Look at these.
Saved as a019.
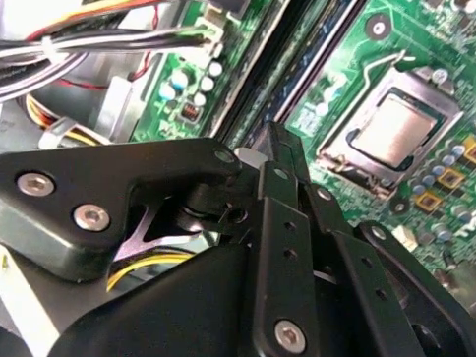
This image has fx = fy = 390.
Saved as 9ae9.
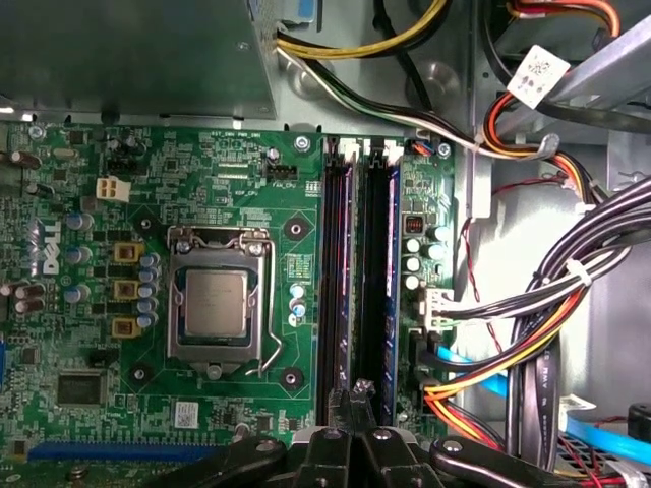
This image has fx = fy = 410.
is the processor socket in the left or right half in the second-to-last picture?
Right

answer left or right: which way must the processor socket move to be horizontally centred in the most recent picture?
Right

